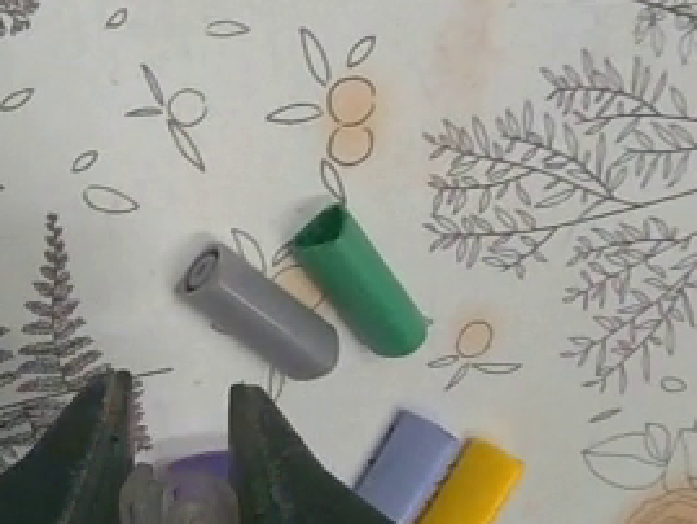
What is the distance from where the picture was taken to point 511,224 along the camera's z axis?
0.697 feet

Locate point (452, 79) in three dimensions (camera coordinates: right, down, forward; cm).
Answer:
(1.9, -3.4, 19.7)

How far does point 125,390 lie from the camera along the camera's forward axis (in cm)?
13.2

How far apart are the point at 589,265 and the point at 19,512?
0.519ft

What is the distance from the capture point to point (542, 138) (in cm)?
21.0

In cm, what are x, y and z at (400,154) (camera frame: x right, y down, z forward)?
(0.9, -2.0, 19.6)

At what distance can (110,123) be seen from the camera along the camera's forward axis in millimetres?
169

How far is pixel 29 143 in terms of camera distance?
164mm

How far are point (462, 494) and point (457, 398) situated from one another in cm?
2.0

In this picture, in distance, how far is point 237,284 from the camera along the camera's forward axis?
0.181 meters

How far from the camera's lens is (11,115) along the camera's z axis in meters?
0.161

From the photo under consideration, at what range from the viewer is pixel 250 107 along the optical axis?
180 millimetres

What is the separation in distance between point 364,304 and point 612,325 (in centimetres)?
6.7

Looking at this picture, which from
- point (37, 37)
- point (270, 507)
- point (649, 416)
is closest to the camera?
point (270, 507)

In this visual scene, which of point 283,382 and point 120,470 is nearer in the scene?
point 120,470

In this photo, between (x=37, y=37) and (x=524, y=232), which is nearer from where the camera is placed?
(x=37, y=37)

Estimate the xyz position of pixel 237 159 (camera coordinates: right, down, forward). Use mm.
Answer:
(-20, -18, 181)

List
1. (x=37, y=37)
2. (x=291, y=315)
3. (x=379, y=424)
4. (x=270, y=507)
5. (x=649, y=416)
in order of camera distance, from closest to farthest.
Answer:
(x=270, y=507), (x=37, y=37), (x=291, y=315), (x=379, y=424), (x=649, y=416)

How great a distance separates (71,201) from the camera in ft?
0.555

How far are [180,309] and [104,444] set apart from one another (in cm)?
7.4

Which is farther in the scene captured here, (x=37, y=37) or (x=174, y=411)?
(x=174, y=411)

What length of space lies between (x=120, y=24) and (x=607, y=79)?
3.96 inches
